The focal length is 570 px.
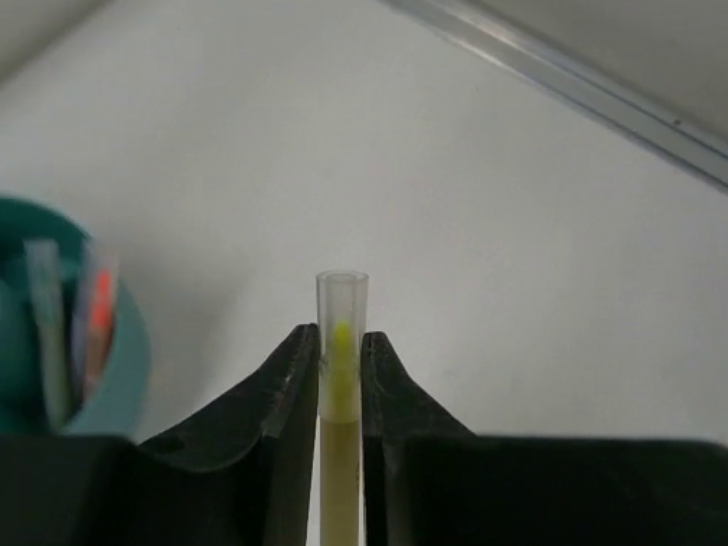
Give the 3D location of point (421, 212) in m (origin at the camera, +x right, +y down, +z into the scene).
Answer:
(0.041, -0.043, 0.401)

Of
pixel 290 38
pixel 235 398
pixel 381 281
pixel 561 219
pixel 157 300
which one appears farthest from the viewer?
pixel 290 38

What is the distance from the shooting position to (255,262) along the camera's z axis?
14.62 inches

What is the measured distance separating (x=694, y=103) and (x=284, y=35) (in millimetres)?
392

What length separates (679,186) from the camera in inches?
17.27

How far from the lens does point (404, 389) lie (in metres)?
0.101

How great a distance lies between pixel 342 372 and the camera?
0.141 meters

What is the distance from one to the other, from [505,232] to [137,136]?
27.0 cm

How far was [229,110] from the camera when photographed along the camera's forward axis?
16.37 inches

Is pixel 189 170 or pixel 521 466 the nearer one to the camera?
pixel 521 466

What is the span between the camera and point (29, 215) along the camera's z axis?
289 mm

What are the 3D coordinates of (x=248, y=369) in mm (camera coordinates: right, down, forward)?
(-71, 59, 344)

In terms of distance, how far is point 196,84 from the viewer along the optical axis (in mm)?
421

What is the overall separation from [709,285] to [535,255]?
0.432 ft

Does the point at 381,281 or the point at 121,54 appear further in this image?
the point at 121,54

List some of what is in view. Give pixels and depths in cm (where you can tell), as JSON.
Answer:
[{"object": "thin clear-capped yellow pen", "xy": [340, 304]}, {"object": "round teal plastic cup", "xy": [123, 366], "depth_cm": 27.1}]

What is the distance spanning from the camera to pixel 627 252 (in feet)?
1.342

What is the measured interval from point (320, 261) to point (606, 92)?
299mm
